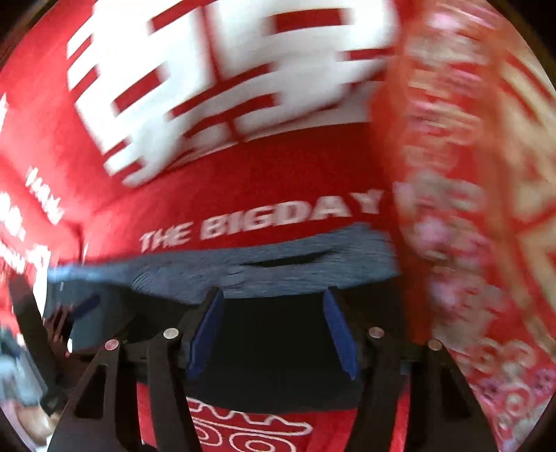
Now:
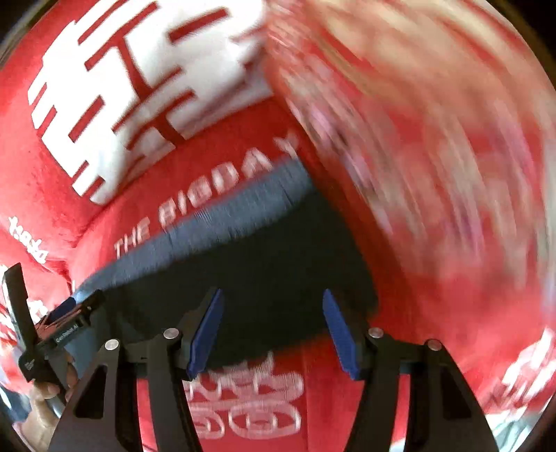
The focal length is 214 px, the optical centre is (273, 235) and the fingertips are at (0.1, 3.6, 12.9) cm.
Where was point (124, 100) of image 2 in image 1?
[189, 84]
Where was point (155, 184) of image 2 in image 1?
[203, 184]
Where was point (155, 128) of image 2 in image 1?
[220, 124]
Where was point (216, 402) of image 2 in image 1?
[223, 423]
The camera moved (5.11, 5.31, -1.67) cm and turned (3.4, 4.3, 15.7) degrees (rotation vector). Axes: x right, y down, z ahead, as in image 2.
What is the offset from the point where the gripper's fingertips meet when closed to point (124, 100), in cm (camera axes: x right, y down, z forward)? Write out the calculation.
Match in image 1: (189, 84)
Lens distortion: too large to triangulate
Depth ≈ 16.1 cm
Right of the camera ≈ -17.0 cm
Down from the camera ≈ -15.4 cm
Offset = (right, down, depth) - fingertips = (-17.0, -15.4, 16.1) - (0.1, 3.6, 12.9) = (-17.1, -19.0, 3.2) cm
Between the fingers? no
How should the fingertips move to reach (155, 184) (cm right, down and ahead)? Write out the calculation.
Match in image 1: (203, 184)
Lens distortion: too large to triangulate
Depth ≈ 26.8 cm
Right of the camera ≈ -17.0 cm
Down from the camera ≈ -7.4 cm
Offset = (right, down, depth) - fingertips = (-17.0, -7.4, 26.8) - (0.1, 3.6, 12.9) = (-17.1, -11.0, 13.9) cm
Between the fingers? no
